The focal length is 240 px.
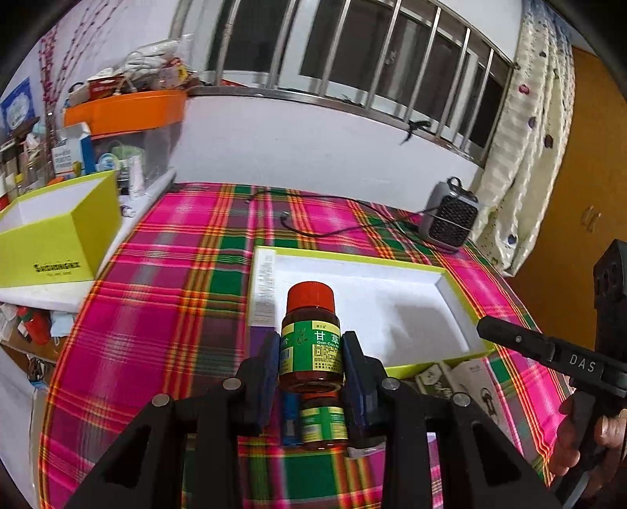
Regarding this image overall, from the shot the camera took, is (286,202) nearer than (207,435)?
No

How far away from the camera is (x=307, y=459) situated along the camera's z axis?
14.9 centimetres

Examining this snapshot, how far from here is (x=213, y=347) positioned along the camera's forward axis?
0.676ft

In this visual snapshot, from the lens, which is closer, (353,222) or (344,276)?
(344,276)

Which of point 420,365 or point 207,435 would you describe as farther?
point 420,365

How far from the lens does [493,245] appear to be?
775 millimetres

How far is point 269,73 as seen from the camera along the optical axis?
0.481 m

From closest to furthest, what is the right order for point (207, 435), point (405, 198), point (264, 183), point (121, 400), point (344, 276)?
1. point (207, 435)
2. point (121, 400)
3. point (344, 276)
4. point (264, 183)
5. point (405, 198)

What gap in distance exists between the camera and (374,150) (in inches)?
25.60

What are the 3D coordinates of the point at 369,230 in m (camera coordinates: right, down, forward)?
(0.109, -0.086, 0.446)

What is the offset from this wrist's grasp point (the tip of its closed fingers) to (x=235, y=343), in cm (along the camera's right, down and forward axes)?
(-7.2, 2.9, 8.5)

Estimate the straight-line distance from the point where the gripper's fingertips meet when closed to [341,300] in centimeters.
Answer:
15.7

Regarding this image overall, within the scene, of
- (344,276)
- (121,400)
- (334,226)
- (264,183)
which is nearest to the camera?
(121,400)

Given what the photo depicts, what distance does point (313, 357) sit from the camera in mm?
100

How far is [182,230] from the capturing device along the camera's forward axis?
328mm

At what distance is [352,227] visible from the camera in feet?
1.447

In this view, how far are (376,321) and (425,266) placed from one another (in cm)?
13.1

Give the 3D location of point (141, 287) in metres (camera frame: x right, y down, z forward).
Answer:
(-0.198, 0.014, 0.231)

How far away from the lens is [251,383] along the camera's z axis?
3.11 inches

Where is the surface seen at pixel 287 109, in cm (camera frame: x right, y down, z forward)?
(-6.5, -43.7, 52.5)

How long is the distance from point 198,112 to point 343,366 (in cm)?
66.5

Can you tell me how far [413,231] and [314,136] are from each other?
0.375 meters

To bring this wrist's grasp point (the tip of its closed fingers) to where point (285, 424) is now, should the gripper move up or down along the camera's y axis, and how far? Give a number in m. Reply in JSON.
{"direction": "down", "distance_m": 0.073}

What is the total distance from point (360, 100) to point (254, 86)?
1.051 ft

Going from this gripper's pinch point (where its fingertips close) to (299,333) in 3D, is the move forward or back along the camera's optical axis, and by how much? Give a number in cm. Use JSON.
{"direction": "back", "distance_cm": 2.2}

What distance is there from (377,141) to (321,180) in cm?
21.7

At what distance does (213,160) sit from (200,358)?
0.576m
